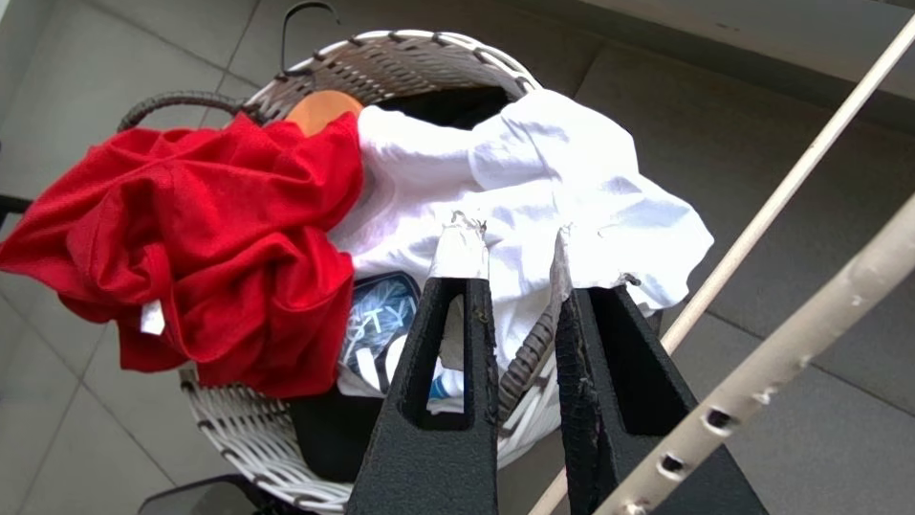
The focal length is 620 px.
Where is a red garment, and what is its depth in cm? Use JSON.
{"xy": [185, 219], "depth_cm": 39.0}
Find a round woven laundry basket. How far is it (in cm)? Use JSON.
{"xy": [390, 64], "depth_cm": 47.1}
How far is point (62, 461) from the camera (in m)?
1.088
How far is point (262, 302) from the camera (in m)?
0.390
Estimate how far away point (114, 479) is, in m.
1.019
